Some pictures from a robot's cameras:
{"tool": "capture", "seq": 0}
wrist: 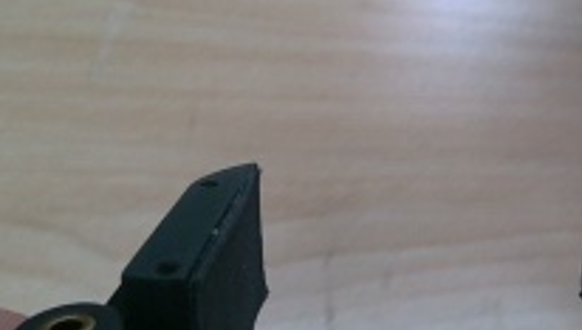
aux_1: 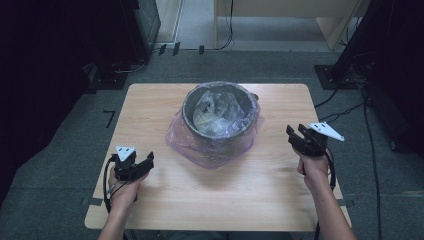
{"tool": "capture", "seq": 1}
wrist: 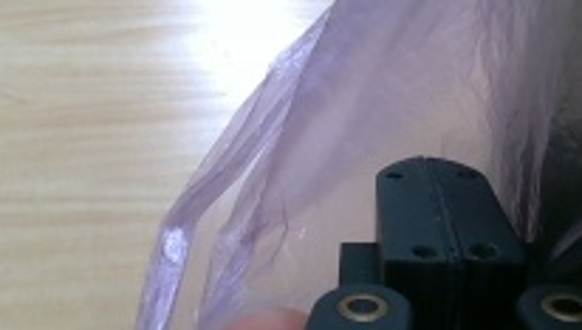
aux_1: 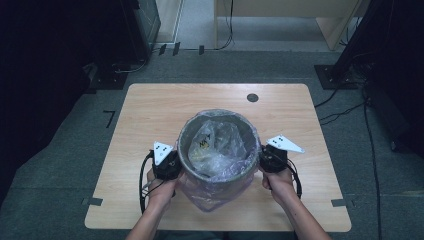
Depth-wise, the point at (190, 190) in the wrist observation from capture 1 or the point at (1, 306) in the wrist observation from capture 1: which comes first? the point at (1, 306) in the wrist observation from capture 1
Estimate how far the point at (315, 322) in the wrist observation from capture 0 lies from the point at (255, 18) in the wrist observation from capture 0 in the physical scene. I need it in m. 0.119m
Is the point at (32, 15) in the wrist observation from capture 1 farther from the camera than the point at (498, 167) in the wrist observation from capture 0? yes
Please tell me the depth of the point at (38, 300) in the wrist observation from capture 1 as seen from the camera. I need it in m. 0.221m
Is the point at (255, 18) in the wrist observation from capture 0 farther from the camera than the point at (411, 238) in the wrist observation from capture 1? yes
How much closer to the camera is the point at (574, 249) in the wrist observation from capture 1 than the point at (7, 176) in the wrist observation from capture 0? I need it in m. 0.103m
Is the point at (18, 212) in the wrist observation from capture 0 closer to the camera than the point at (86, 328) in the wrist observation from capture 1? yes
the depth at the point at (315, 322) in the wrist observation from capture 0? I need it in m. 0.159m
